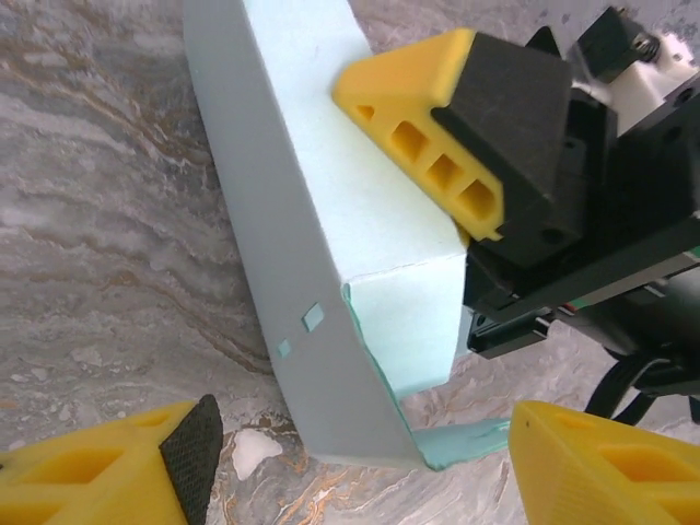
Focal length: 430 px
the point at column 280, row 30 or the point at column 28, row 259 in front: the point at column 280, row 30
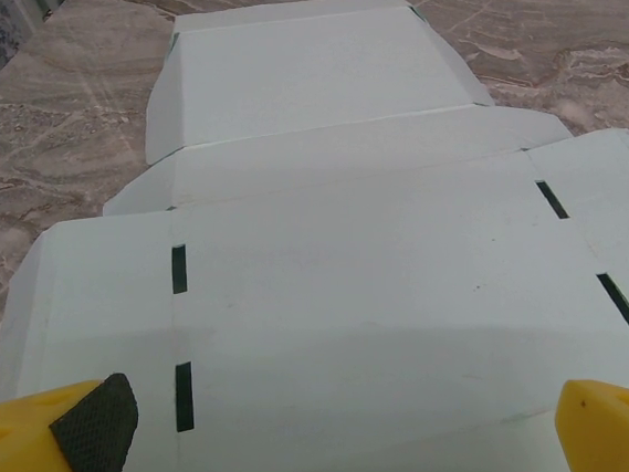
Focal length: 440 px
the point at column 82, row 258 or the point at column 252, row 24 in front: the point at column 82, row 258
